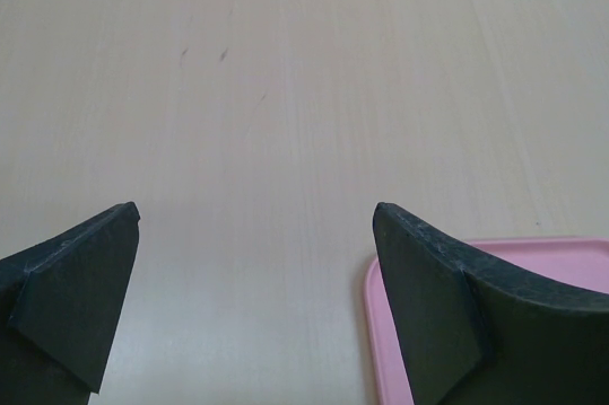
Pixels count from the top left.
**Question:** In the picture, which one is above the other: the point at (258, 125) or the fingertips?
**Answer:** The point at (258, 125)

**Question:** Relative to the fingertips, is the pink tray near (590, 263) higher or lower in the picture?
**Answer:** Lower

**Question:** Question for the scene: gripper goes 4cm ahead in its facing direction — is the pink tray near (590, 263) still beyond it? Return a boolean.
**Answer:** True

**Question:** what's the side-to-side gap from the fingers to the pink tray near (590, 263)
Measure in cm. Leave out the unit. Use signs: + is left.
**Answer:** -24.3

